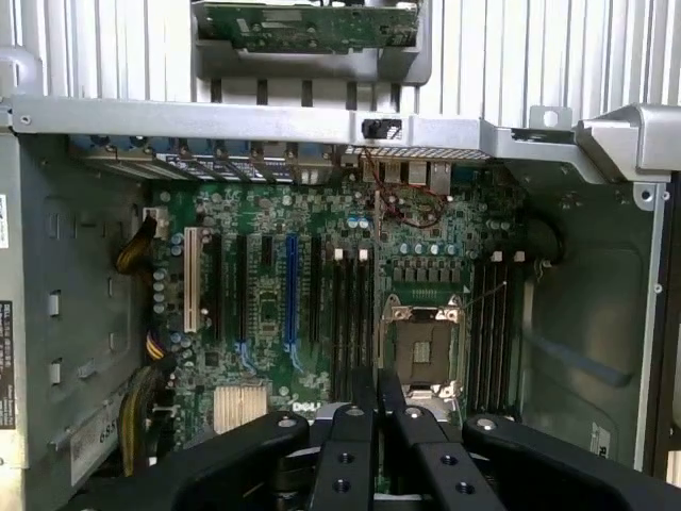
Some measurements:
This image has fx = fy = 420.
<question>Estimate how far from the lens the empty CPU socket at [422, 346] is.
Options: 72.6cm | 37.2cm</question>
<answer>37.2cm</answer>
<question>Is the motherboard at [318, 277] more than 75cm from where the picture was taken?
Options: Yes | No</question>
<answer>No</answer>
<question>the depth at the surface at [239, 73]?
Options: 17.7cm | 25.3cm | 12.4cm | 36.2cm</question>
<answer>36.2cm</answer>
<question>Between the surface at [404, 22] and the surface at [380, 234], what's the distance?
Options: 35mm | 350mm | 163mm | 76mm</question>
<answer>163mm</answer>
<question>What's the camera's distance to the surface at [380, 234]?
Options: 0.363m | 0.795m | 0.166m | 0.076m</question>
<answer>0.363m</answer>
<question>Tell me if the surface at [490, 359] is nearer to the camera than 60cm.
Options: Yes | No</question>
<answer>Yes</answer>
